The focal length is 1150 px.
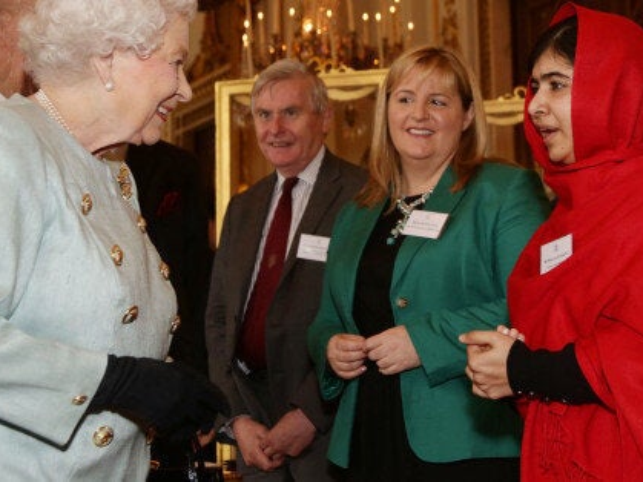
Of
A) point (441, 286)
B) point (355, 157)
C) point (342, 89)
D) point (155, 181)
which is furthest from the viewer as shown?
point (355, 157)

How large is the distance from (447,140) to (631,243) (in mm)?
1096

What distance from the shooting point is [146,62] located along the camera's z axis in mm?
2056

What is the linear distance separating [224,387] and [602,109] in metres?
1.92

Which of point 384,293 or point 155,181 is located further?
point 155,181

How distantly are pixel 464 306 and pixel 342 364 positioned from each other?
347 millimetres

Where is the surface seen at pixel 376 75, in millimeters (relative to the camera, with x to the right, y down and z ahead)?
(276, -825, 5747)

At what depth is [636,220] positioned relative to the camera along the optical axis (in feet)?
7.18

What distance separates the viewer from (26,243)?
5.96ft

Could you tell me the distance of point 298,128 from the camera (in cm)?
412

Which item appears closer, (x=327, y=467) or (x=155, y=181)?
(x=327, y=467)

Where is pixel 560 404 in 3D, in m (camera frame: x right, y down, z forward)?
(0.47, 0.32, 2.26)

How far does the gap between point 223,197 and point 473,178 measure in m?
2.53

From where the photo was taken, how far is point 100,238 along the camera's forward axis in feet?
6.33

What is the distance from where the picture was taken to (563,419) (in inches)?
88.5

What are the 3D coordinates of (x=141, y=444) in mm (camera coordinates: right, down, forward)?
(-318, 360, 2035)

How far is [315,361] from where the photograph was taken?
325 centimetres

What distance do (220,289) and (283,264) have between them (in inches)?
12.6

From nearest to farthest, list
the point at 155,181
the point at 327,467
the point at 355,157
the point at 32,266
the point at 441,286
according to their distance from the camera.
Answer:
1. the point at 32,266
2. the point at 441,286
3. the point at 327,467
4. the point at 155,181
5. the point at 355,157

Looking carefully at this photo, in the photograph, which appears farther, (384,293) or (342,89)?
(342,89)

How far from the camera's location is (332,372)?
3.17 m

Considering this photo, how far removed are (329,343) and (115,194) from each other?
113cm

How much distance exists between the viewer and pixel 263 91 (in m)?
4.31
